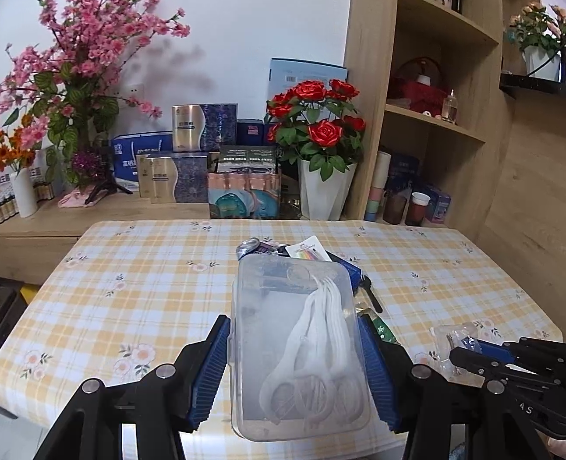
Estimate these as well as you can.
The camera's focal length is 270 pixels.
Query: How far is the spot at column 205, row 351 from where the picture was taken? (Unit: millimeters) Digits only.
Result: 83
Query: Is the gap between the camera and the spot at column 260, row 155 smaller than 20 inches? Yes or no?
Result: No
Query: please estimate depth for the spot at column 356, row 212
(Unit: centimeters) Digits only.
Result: 78.5
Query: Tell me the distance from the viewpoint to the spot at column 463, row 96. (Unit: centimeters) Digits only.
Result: 74.2
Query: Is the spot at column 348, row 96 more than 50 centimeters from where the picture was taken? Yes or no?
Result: Yes
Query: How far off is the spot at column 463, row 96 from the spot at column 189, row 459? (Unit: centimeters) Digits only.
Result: 121.0
